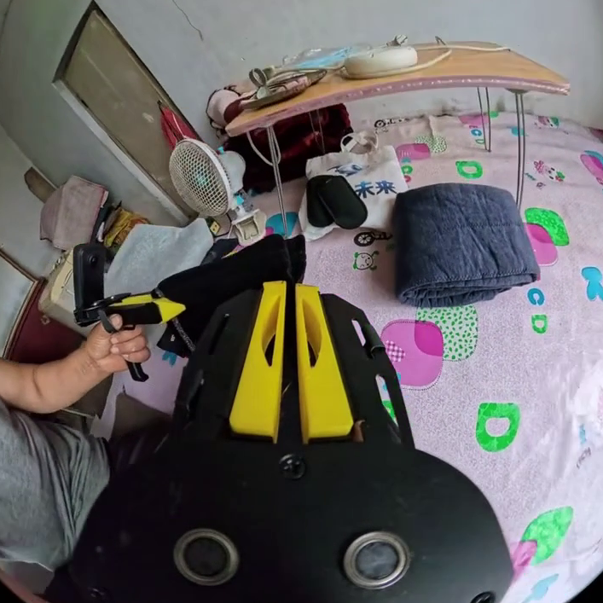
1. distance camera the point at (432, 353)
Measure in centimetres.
Somewhere near 61.6 centimetres.
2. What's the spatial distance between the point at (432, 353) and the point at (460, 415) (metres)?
Around 0.191 metres.
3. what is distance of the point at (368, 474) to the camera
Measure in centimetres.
About 4.7 centimetres from the camera.
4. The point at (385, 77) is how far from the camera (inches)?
Depth: 19.4 inches.
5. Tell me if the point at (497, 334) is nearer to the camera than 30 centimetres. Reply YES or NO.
NO.
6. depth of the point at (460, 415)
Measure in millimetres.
Maybe 512 millimetres.
